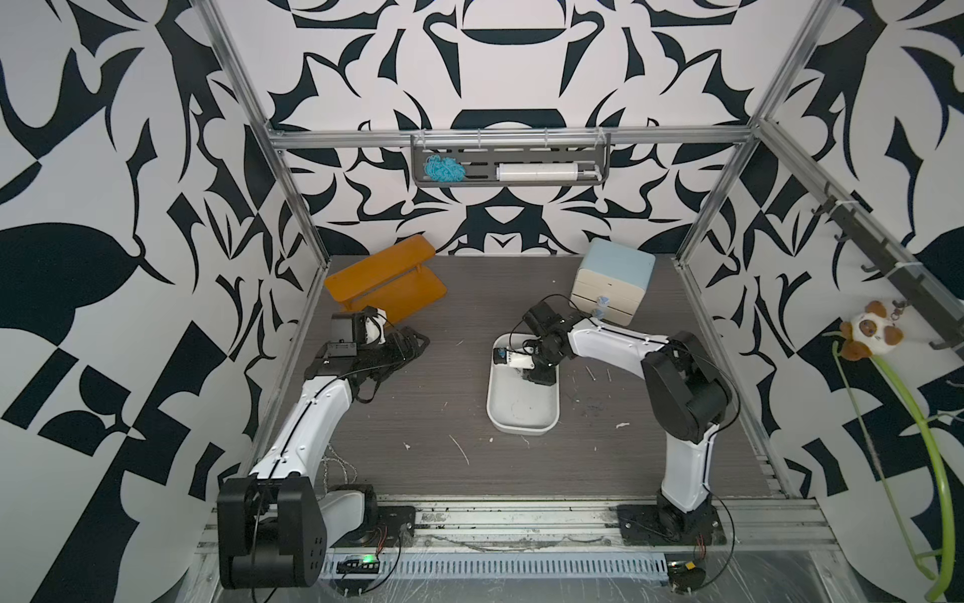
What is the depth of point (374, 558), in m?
0.726
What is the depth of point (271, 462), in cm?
43.9
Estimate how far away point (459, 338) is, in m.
1.030
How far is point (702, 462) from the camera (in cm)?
57.7
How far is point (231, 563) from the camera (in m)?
0.405
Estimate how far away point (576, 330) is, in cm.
67.9
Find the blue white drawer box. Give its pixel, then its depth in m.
(611, 282), 0.968 m
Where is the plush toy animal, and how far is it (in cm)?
(869, 332), 61.1 cm
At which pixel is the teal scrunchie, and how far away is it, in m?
(445, 169), 0.919 m
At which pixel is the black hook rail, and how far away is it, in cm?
(921, 300), 55.2 cm
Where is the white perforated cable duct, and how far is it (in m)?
(400, 568), 0.711 m
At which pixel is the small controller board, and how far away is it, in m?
(369, 564), 0.733 m
